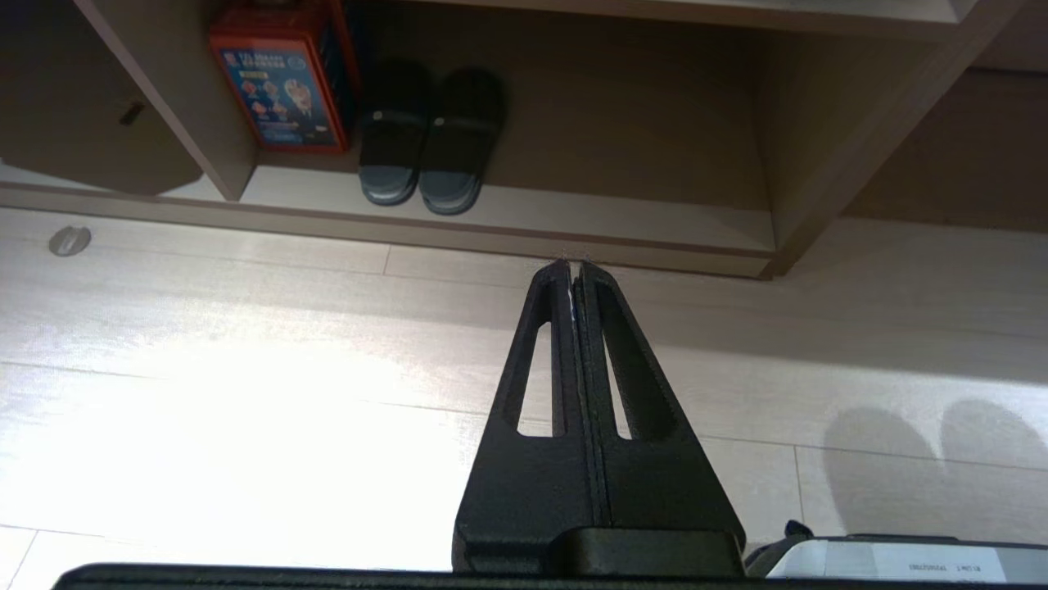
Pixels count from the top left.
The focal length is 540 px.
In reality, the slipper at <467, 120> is 97 mm wide.
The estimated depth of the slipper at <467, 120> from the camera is 806 mm.
